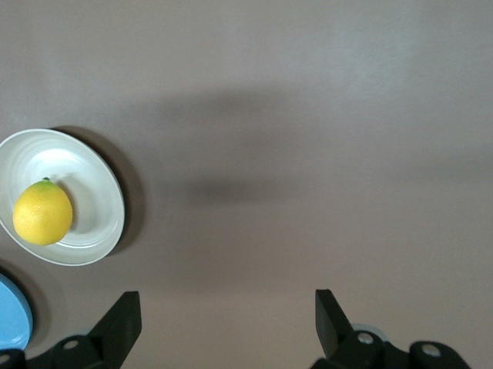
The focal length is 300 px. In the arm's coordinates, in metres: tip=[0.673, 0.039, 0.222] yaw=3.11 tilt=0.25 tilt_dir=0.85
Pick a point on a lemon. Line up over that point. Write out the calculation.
Lemon: at (43, 213)
Going straight down, the gripper lands at: (266, 178)
Offset right in the image ≈ -0.276 m
Offset up in the image ≈ -0.037 m
Image right, in the arm's axes = (cos(yaw), sin(yaw)) = (cos(3.11), sin(3.11)) = (-1.000, 0.032)
Image up, in the arm's axes = (-sin(yaw), cos(yaw)) = (-0.032, -1.000)
Move = offset right · image right + offset up · image up = -0.276 · (-1.000, 0.032) + (-0.037) · (-0.032, -1.000) = (0.277, 0.028) m
Target = tip + move = (0.673, 0.039) + (0.277, 0.028) = (0.950, 0.067) m
Distance to move = √(0.277² + 0.028²) = 0.278 m
Lined up before the move (within 0.02 m)? 0.278 ≥ 0.02, so no
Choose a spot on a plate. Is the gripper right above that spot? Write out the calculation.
Plate: at (33, 154)
Going straight down, the gripper lands at: (266, 178)
Offset right in the image ≈ -0.313 m
Offset up in the image ≈ 0.030 m
Image right, in the arm's axes = (cos(yaw), sin(yaw)) = (cos(3.11), sin(3.11)) = (-1.000, 0.032)
Image up, in the arm's axes = (-sin(yaw), cos(yaw)) = (-0.032, -1.000)
Move = offset right · image right + offset up · image up = -0.313 · (-1.000, 0.032) + 0.030 · (-0.032, -1.000) = (0.312, -0.040) m
Target = tip + move = (0.673, 0.039) + (0.312, -0.040) = (0.985, -0.001) m
Distance to move = √(0.312² + (-0.040)²) = 0.315 m
Lined up (within 0.02 m)? 0.315 ≥ 0.02, so no
